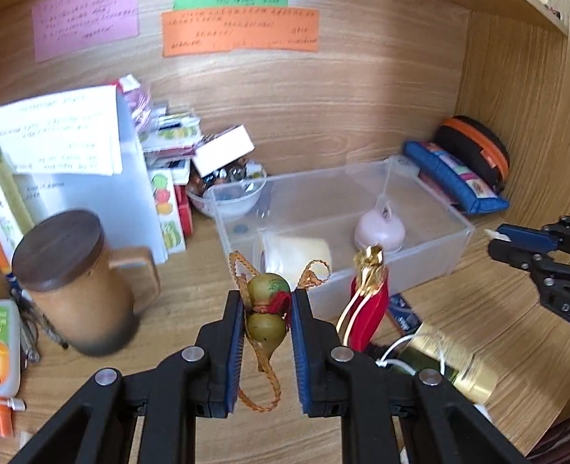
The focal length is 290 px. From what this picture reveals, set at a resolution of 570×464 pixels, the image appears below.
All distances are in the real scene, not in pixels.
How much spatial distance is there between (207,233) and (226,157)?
0.101 meters

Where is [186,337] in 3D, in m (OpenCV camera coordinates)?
(-0.092, 0.100, 0.251)

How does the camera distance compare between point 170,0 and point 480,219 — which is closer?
point 170,0

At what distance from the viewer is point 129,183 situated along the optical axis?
256 mm

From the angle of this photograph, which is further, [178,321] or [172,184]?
[172,184]

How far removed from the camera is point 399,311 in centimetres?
27.6

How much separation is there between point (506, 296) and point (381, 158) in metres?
0.329

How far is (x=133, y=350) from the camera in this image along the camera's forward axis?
23.1 centimetres

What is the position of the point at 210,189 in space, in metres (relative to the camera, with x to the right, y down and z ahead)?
(-0.082, -0.046, 0.308)

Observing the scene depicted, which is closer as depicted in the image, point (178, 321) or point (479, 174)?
point (178, 321)

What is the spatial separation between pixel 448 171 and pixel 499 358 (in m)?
0.298

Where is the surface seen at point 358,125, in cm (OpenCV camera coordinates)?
(12.5, -17.7, 45.0)

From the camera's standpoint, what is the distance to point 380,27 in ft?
1.134

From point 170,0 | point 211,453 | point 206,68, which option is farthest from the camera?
point 206,68

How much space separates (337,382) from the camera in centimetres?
7.1

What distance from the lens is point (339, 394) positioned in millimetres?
67

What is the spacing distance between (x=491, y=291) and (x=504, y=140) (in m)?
0.279

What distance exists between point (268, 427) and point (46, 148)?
29.4 centimetres

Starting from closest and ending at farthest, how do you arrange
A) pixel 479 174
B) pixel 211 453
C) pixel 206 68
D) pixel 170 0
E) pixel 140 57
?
pixel 211 453, pixel 170 0, pixel 140 57, pixel 206 68, pixel 479 174

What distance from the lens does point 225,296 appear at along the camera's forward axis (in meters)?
0.293

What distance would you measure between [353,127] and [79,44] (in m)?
0.430

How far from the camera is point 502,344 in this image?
0.791 feet

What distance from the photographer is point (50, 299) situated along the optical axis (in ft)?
0.509
